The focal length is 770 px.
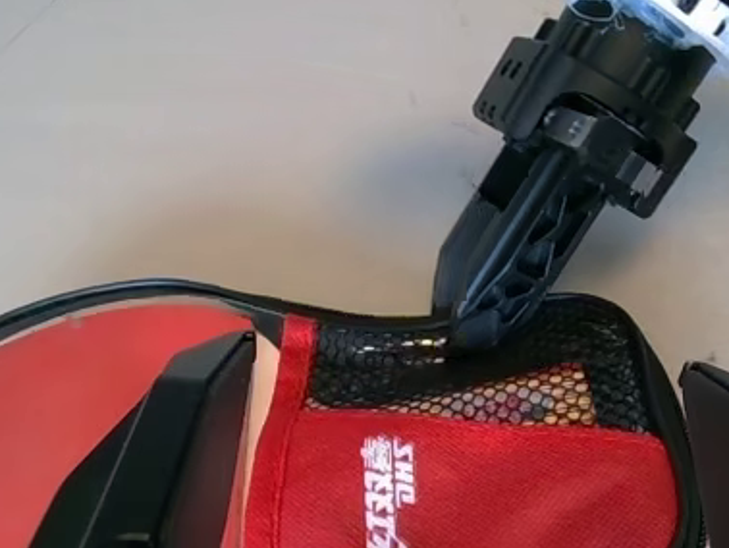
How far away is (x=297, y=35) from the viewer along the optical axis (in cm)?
43.8

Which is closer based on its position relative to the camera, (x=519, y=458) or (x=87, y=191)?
(x=519, y=458)

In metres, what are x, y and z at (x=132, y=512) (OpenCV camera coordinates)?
(-0.025, 0.025, 0.080)

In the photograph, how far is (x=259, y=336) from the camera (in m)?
0.267

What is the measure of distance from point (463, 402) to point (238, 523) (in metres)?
0.075

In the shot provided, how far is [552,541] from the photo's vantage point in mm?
196

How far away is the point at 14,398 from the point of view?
0.276 metres

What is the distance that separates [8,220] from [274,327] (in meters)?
0.182

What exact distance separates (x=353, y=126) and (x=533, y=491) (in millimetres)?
217

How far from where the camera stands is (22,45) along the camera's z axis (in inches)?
19.76

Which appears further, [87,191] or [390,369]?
[87,191]

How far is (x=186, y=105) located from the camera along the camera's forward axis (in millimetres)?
416

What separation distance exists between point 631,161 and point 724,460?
0.139 m

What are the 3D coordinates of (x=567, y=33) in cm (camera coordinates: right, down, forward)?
(6.0, -7.1, 22.8)

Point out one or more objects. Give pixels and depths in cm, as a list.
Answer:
- paddle (37, 487): 25.0 cm

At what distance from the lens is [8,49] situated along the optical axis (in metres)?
0.501

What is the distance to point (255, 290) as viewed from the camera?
313 millimetres
